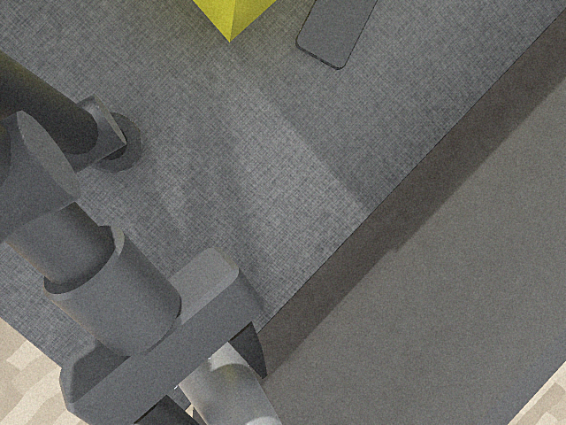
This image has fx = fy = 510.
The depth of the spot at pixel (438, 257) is 663 millimetres.
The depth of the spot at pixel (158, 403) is 405 millimetres.
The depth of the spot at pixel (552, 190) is 572 millimetres.
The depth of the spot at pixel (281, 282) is 738 millimetres.
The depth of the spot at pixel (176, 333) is 374 millimetres.
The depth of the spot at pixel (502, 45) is 755 millimetres.
